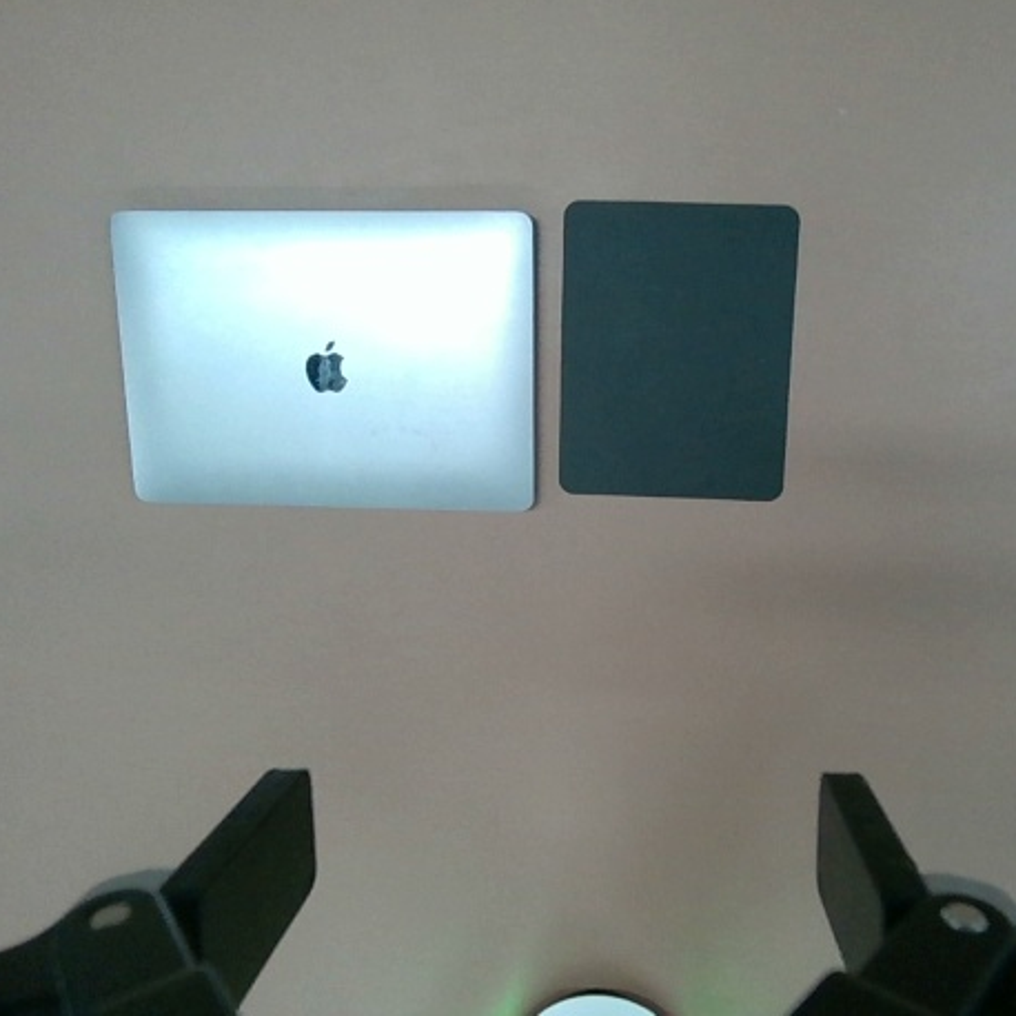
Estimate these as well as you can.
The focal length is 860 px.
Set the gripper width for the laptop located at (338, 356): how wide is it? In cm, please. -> about 20.8 cm
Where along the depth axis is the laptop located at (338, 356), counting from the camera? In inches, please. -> about 24.2 in
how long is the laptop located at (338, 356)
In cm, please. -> about 30.3 cm
